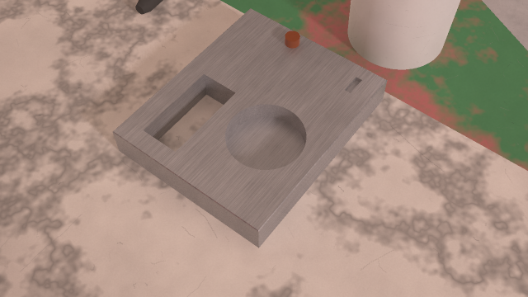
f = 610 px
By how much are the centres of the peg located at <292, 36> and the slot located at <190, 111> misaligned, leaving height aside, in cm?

9.2

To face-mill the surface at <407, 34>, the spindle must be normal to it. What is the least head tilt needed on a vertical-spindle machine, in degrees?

88

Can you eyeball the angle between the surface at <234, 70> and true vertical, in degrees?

90

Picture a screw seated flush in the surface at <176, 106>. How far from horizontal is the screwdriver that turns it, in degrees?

1

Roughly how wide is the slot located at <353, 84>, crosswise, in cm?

0.5

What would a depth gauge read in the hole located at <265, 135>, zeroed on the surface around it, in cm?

1.4

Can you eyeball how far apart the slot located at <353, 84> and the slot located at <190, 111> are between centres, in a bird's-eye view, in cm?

11.1

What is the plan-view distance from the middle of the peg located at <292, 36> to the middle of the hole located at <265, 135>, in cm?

8.4

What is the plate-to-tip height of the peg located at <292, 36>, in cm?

0.7

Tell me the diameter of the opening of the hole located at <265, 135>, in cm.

5.2

